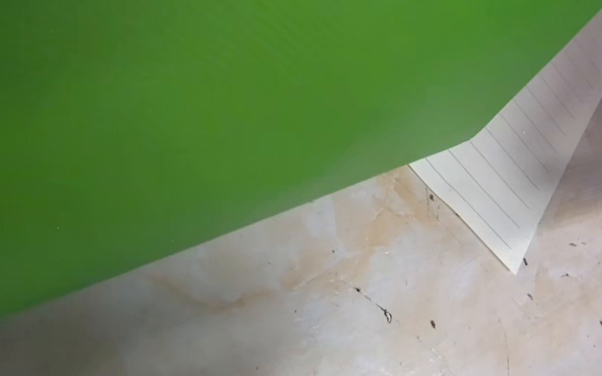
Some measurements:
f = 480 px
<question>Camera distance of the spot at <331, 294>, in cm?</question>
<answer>The depth is 15.3 centimeters.</answer>
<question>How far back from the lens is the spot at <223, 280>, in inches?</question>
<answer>The depth is 5.6 inches.</answer>
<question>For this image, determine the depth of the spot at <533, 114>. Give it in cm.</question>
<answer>Roughly 19.7 centimeters.</answer>
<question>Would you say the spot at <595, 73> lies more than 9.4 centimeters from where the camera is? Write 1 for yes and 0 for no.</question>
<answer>1</answer>
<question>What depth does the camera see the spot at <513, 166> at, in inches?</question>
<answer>I'd estimate 7.4 inches.</answer>
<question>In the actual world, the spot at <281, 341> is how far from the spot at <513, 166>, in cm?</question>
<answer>About 11.4 centimeters apart.</answer>
